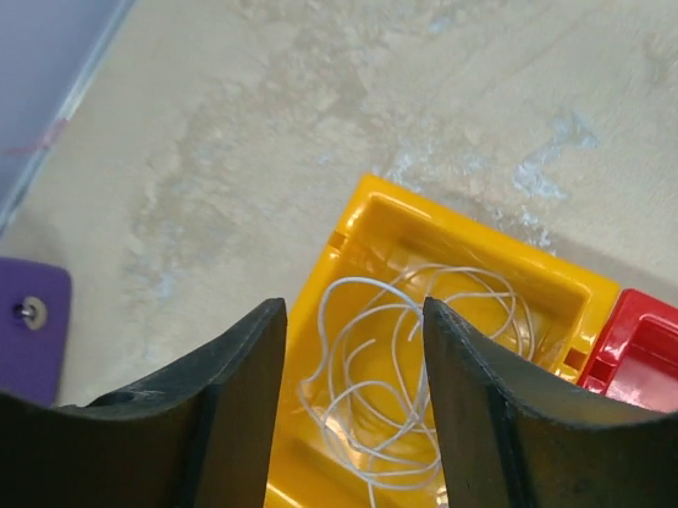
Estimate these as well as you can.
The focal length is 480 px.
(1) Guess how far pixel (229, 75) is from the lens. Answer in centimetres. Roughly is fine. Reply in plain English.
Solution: From the lens, pixel (229, 75) is about 35 centimetres away.
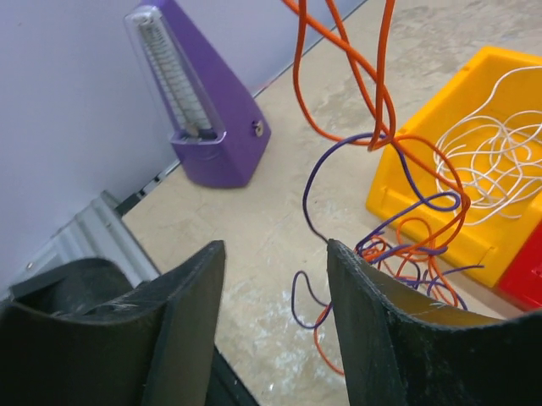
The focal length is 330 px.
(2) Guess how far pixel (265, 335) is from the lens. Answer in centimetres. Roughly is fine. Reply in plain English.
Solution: From the lens, pixel (265, 335) is about 30 centimetres away.
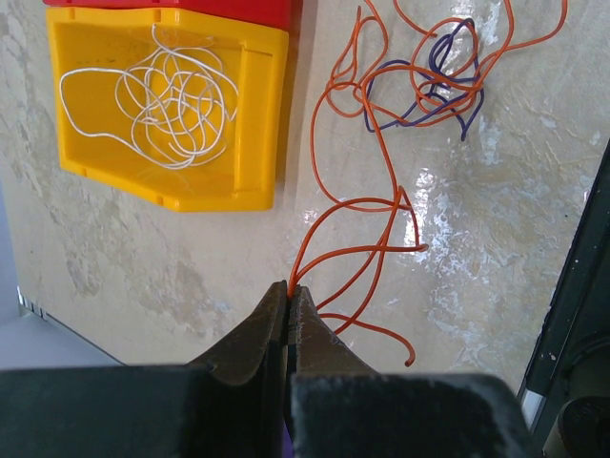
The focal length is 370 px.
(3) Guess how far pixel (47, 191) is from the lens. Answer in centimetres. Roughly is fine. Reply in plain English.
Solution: From the lens, pixel (47, 191) is about 49 centimetres away.
